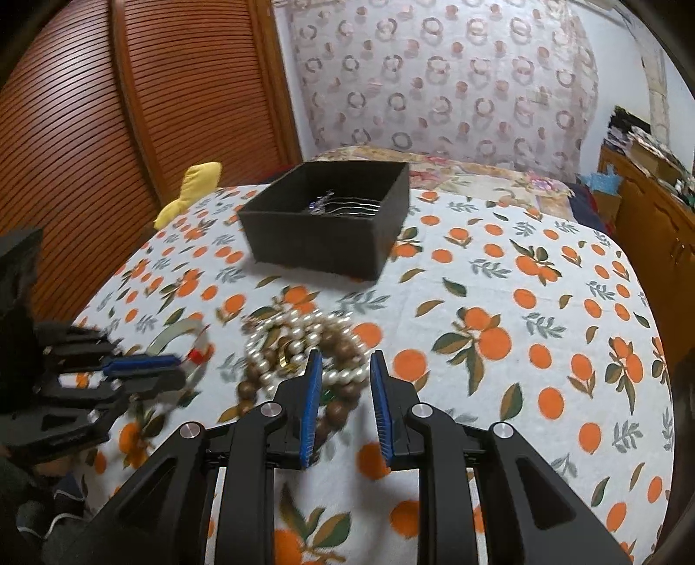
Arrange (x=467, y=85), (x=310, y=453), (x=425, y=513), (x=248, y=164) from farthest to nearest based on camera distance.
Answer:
(x=467, y=85) > (x=248, y=164) > (x=310, y=453) > (x=425, y=513)

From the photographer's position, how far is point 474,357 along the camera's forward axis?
0.153 meters

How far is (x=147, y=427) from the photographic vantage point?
0.454ft

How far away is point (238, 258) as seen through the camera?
0.266 m

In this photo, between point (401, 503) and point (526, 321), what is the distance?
0.483 feet

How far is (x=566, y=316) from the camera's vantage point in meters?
0.157

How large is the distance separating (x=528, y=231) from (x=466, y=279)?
0.397 feet

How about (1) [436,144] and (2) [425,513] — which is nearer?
(2) [425,513]

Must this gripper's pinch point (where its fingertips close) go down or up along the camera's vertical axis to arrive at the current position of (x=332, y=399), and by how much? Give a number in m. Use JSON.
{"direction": "down", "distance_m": 0.023}

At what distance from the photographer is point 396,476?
0.365 feet

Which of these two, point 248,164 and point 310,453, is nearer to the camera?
point 310,453

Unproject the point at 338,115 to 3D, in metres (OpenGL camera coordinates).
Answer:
(-0.062, 1.449, -1.840)

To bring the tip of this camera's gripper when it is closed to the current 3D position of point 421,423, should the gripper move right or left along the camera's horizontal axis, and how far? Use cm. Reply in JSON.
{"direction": "right", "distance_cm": 2.2}

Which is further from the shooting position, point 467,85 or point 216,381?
point 467,85

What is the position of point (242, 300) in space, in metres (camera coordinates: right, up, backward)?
(-0.090, -0.006, -0.219)

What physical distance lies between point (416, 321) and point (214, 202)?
0.401 metres

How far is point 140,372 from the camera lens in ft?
0.404

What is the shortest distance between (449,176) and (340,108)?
132.4cm

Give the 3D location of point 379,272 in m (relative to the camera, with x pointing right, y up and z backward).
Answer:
(0.026, 0.017, -0.210)

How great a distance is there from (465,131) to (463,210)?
1.825 meters

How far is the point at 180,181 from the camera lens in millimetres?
765

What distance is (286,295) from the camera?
216 millimetres

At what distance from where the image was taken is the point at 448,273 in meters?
0.208

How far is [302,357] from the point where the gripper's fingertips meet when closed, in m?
0.039

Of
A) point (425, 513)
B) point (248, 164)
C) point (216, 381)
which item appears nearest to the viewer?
point (425, 513)

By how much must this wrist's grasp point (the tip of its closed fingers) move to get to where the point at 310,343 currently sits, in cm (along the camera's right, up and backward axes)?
(-2.3, 0.6, -3.1)

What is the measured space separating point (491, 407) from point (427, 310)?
8.3 centimetres
